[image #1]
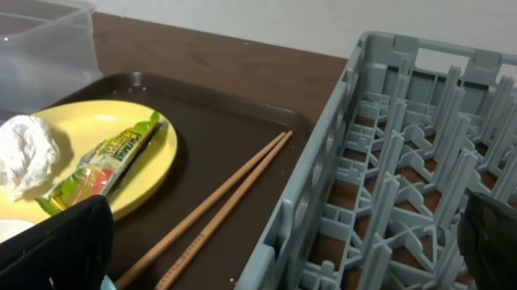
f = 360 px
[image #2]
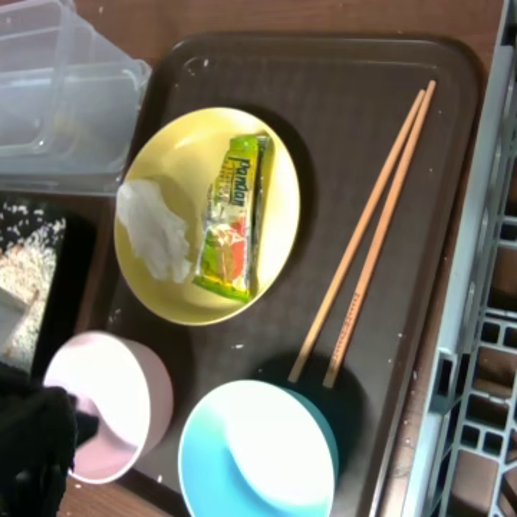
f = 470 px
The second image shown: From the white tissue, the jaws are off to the right as seen in the photo.
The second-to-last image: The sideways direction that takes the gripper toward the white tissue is left.
